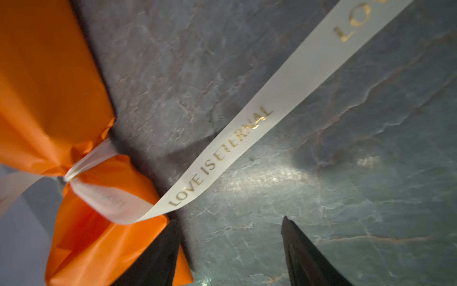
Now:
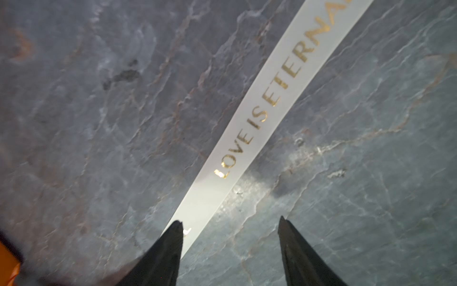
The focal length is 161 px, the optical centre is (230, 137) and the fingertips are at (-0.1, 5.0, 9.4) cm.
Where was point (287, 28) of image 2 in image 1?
out of view
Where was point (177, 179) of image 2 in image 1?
[281, 40]
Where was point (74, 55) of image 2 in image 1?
out of view
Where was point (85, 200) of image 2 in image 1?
[179, 60]
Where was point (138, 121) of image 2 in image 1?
out of view
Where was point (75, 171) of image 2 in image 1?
[181, 25]
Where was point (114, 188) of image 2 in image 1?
[210, 48]
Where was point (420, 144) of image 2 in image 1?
out of view
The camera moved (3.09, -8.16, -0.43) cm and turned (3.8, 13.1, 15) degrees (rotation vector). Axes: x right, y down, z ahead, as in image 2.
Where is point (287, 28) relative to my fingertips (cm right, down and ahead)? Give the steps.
Same point in image 1: out of view, so can't triangulate
Depth by eye ≈ 8.1 cm
Right of the camera ≈ 2.8 cm
Down from the camera ≈ -5.1 cm
Offset = (right, down, depth) − fingertips = (2.8, -5.1, 8.1) − (-0.1, 5.0, 9.4) = (2.9, -10.1, -1.3) cm
If I closed now, would that point be between the fingertips? no
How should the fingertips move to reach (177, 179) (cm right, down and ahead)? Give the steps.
Same point in image 1: (281, 40)
Lens distortion: small
Without the rotation = (281, 40) rotated by (-3.8, -13.1, -15) degrees = (218, 52)
Disparity in y = 52 − 179 = -127 px
Pixels from centre = 52 − 137 = -85 px
Depth = (focal length × move down − pixels from centre × move ahead) ÷ disparity = (161 × (-8.16) − (-85) × (-0.43)) ÷ (-127) = (-1313.76 − 36.55) ÷ (-127) = -1350.31 ÷ (-127) = 10.6 cm
Right of the camera ≈ -3.6 cm
Down from the camera ≈ 2.6 cm
Offset = (right, down, depth) − fingertips = (-3.6, 2.6, 10.6) − (-0.1, 5.0, 9.4) = (-3.5, -2.4, 1.2) cm
If I closed now, would that point be between the fingertips? no
